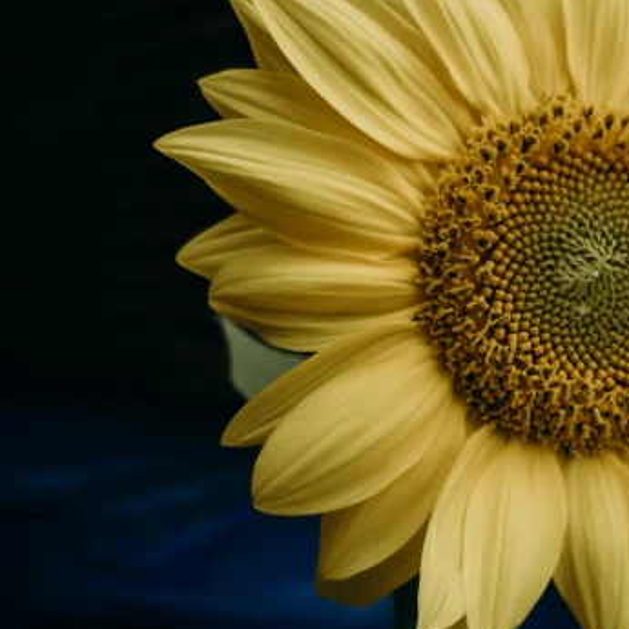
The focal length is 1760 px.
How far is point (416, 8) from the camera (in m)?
0.340
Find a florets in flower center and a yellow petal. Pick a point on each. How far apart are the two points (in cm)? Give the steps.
Florets in flower center: at (578, 278), depth ≈ 37.0 cm
Yellow petal: at (303, 185), depth ≈ 33.4 cm
Gap across the image ≈ 5.5 cm
Depth gap = 37.0 − 33.4 = 3.6 cm
Distance = √(gap across the image² + depth gap²) = √(5.5² + 3.6²) = 6.6 cm
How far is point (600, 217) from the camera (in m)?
0.376
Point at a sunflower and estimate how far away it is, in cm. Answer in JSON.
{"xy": [546, 270], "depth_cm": 36.7}
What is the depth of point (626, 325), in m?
0.378
